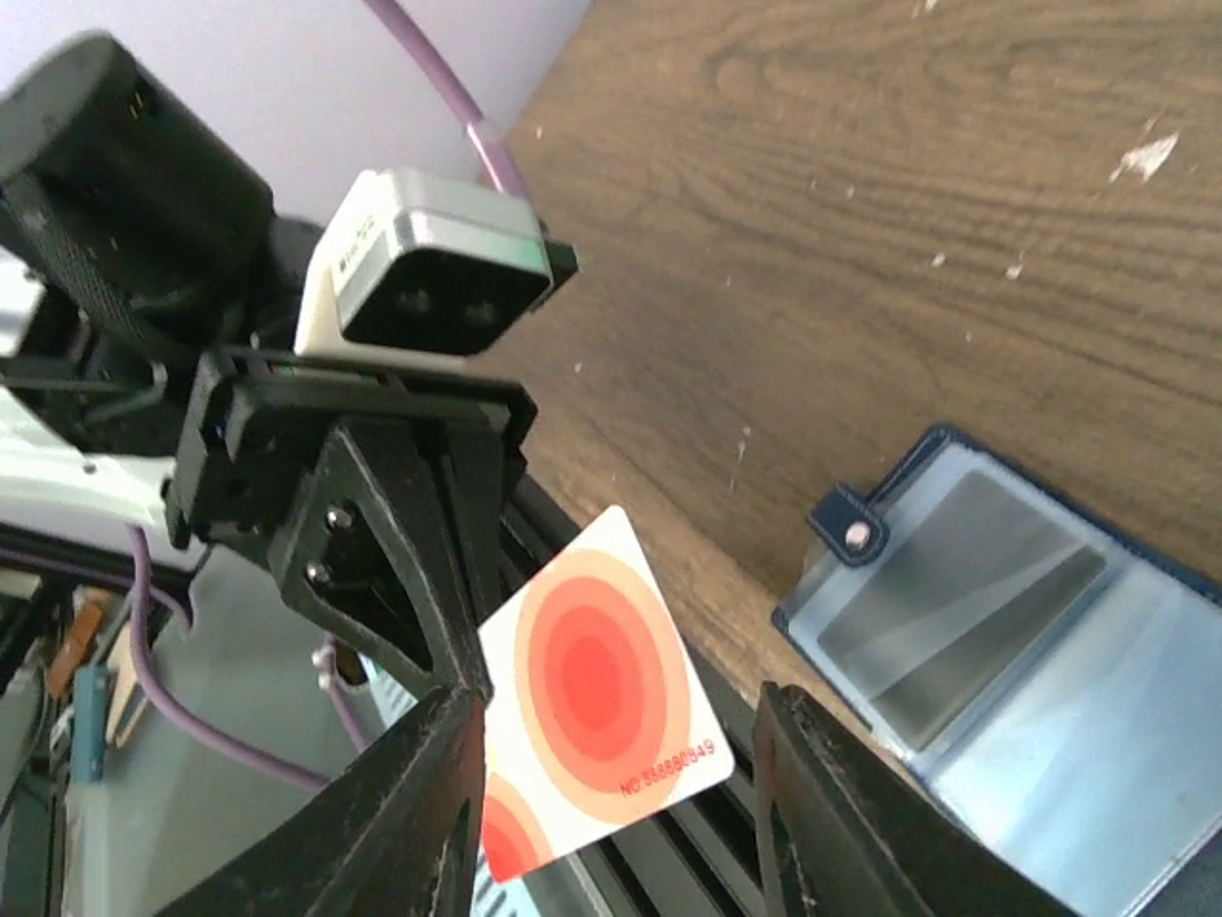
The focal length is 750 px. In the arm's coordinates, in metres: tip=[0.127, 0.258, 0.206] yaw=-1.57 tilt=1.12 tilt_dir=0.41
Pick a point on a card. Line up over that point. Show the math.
Card: at (604, 734)
Spot straight below the gripper: (1023, 822)
Gap right in the image ~ -0.039 m
Gap up in the image ~ 0.009 m
Image right, in the arm's axes = (cos(yaw), sin(yaw)) = (cos(-1.57), sin(-1.57)) = (0.001, -1.000)
Image up, in the arm's axes = (-sin(yaw), cos(yaw)) = (1.000, 0.001)
Move = gap right * image right + gap up * image up = -0.039 * (0.001, -1.000) + 0.009 * (1.000, 0.001) = (0.009, 0.039) m
Target = tip + move = (0.127, 0.258) + (0.009, 0.039) = (0.136, 0.297) m
Distance to move = sqrt(0.009**2 + 0.039**2) = 0.040 m
Lined up before the move (within 0.02 m)? 0.040 >= 0.02, so no
